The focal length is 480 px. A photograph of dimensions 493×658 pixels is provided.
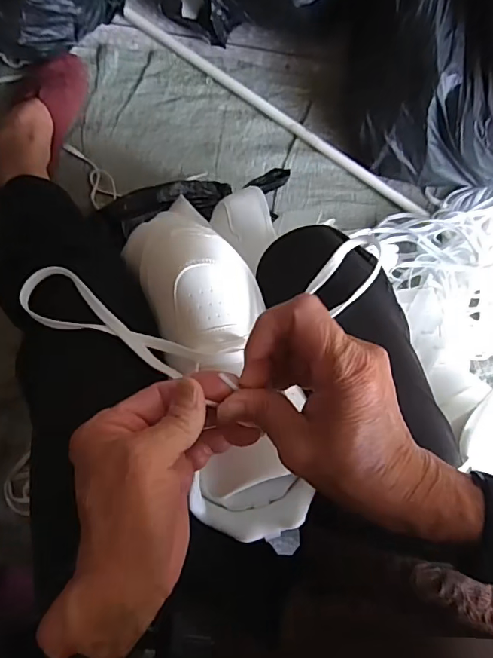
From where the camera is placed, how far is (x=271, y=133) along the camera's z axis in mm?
833

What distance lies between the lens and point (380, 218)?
0.848 meters

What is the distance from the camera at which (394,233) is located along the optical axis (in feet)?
2.682

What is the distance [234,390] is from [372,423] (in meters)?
0.080

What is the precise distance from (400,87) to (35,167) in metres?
0.519

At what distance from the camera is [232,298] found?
1.240 feet

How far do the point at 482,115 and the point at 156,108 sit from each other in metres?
0.505

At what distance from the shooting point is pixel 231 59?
84.8cm

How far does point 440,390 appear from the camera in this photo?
25.22 inches

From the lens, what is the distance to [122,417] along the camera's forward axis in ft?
0.832

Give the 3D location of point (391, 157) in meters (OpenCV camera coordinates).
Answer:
(0.235, -0.268, 0.785)

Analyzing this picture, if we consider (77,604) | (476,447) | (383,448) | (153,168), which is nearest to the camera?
(77,604)

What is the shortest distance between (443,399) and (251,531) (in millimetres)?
389

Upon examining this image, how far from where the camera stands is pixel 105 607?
205mm

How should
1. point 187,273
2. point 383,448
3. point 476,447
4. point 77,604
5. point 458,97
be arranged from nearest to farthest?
1. point 77,604
2. point 383,448
3. point 187,273
4. point 476,447
5. point 458,97

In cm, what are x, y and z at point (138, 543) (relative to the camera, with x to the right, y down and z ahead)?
(-4.8, 9.7, 21.0)

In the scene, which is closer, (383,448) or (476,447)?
(383,448)

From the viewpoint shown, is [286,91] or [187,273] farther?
[286,91]

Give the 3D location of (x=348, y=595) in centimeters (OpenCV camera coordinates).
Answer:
(7.6, 20.0, 33.8)

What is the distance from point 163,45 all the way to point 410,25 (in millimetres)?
397

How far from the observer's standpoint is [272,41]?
86.6 centimetres

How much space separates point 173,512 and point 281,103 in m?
0.776

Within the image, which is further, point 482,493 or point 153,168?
point 153,168
